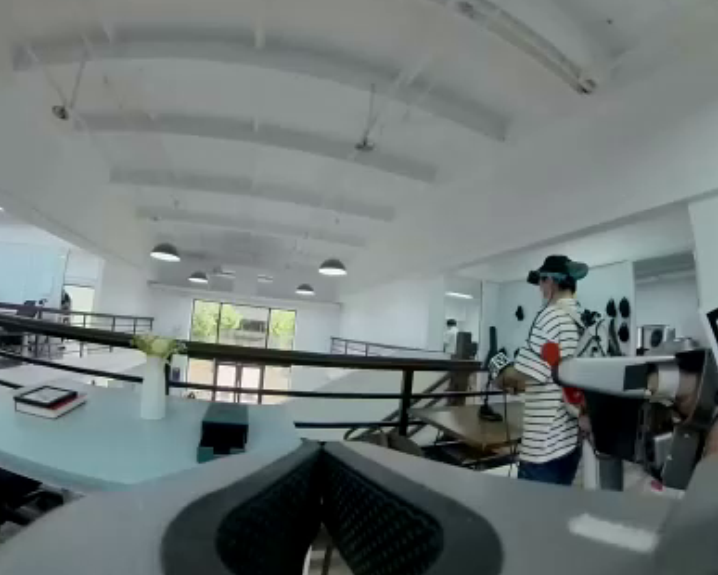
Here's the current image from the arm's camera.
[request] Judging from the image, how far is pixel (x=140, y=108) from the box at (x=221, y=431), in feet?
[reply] Looks like 13.9 feet.
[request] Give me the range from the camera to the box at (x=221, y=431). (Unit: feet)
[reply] I'd estimate 2.4 feet.
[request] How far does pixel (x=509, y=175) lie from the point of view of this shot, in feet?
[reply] Maybe 12.4 feet.
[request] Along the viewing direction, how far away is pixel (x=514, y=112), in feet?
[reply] 9.1 feet from the camera.
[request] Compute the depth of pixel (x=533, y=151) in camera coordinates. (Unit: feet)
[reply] Around 10.6 feet.
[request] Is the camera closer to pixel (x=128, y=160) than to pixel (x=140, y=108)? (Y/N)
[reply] N
